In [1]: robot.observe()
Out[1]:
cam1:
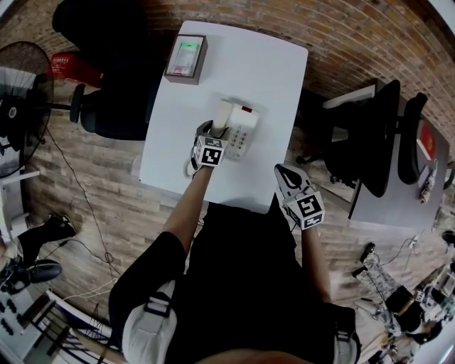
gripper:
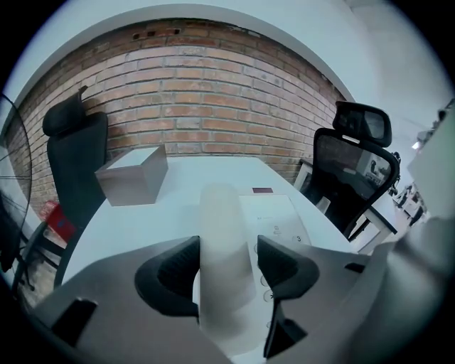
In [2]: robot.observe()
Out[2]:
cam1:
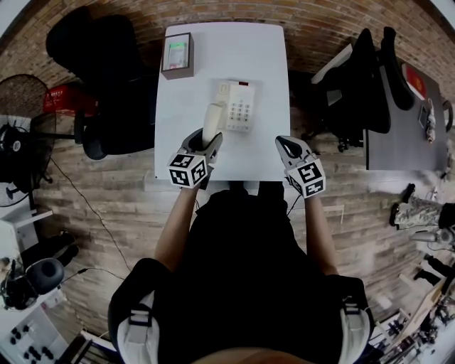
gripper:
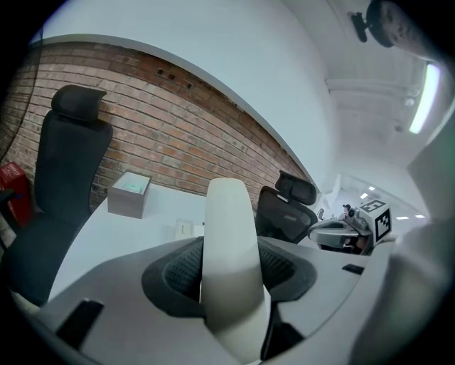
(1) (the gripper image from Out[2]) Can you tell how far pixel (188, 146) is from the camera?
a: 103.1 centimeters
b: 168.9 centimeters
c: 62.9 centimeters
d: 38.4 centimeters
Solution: c: 62.9 centimeters
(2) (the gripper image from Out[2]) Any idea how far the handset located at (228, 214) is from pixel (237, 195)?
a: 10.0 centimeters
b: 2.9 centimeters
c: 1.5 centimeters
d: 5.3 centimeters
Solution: b: 2.9 centimeters
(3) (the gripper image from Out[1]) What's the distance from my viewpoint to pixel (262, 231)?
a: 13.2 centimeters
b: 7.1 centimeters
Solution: a: 13.2 centimeters
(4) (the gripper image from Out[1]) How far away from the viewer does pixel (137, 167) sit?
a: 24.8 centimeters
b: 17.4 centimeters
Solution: b: 17.4 centimeters
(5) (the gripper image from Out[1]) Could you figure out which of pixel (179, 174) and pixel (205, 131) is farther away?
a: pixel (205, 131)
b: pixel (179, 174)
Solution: a: pixel (205, 131)
